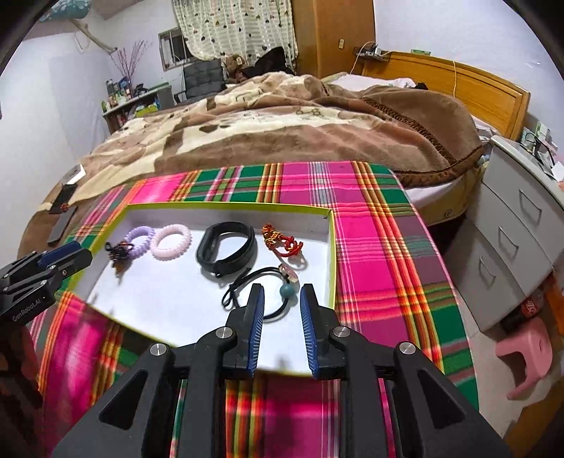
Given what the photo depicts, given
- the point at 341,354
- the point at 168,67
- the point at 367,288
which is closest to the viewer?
the point at 341,354

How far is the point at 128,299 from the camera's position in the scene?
0.183 m

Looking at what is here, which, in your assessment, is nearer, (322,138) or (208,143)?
(322,138)

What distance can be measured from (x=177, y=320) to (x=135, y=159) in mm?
700

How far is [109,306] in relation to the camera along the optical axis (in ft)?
0.577

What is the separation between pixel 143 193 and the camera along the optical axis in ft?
1.096

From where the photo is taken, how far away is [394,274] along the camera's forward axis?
7.28 inches

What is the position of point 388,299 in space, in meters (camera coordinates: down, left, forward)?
(0.055, -0.095, 0.169)

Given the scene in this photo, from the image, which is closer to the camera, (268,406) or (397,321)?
(268,406)

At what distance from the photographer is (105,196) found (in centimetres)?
35.6

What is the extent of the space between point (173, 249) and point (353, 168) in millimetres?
285

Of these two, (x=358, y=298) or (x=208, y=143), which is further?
(x=208, y=143)

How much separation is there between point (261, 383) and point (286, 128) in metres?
0.662

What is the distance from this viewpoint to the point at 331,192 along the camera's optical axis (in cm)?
28.1

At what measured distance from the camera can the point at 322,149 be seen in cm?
49.8

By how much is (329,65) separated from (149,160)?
5.431 ft

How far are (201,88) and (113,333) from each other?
8.104ft

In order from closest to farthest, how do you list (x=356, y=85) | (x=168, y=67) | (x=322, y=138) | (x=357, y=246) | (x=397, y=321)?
(x=397, y=321), (x=357, y=246), (x=322, y=138), (x=356, y=85), (x=168, y=67)

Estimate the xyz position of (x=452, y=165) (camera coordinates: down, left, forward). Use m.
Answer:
(-0.202, -0.487, 0.445)

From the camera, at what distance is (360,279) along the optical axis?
18.7 centimetres

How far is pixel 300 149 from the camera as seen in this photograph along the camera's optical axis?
530mm

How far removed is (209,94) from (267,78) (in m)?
1.080

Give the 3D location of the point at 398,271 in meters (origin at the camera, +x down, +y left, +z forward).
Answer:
(0.034, -0.114, 0.187)
